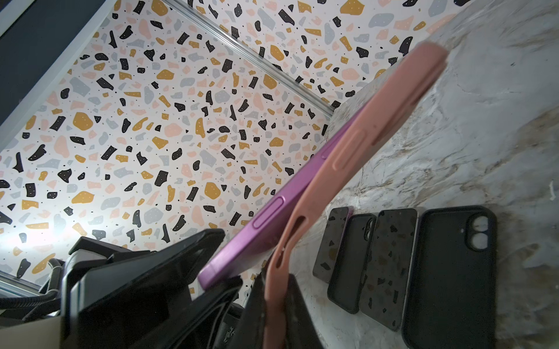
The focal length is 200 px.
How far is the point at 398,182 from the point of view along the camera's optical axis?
33.5 cm

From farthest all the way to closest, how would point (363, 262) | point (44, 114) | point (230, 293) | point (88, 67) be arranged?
point (88, 67), point (44, 114), point (363, 262), point (230, 293)

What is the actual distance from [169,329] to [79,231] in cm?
82.9

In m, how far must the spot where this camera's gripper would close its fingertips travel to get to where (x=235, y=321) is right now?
0.367

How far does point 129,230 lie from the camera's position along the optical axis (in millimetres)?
684

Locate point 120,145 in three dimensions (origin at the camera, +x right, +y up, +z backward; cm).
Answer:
(-56.5, 9.1, -71.8)

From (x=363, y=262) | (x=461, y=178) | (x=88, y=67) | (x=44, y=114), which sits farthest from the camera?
(x=88, y=67)

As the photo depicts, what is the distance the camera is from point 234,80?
835 millimetres

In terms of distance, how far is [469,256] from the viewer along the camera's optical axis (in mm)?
200

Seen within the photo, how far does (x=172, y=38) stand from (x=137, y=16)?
0.487ft

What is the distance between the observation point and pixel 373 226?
329 mm

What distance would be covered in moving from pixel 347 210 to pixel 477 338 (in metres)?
0.247

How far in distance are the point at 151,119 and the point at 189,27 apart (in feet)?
1.301

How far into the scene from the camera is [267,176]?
0.820m

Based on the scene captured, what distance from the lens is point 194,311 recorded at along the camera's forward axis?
9.2cm

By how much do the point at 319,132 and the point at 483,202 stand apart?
71.0 centimetres

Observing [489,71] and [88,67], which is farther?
[88,67]

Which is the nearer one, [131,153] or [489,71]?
[489,71]

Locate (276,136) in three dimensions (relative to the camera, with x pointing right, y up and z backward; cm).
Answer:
(0.5, 14.3, -84.9)

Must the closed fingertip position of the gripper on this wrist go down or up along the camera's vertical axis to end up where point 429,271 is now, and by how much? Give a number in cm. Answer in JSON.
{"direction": "down", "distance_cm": 5.8}

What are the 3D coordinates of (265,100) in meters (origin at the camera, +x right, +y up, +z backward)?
(-0.044, 0.294, -0.855)

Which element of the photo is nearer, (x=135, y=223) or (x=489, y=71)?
(x=489, y=71)

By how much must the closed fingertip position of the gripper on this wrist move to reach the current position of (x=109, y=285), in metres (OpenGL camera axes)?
(-0.088, -0.007, -0.011)

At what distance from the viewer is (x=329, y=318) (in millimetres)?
329

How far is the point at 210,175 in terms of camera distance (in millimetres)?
771

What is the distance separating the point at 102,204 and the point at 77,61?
0.506 meters

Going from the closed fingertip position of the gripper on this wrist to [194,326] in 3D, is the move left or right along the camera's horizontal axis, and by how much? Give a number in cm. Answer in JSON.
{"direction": "left", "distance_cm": 3.7}
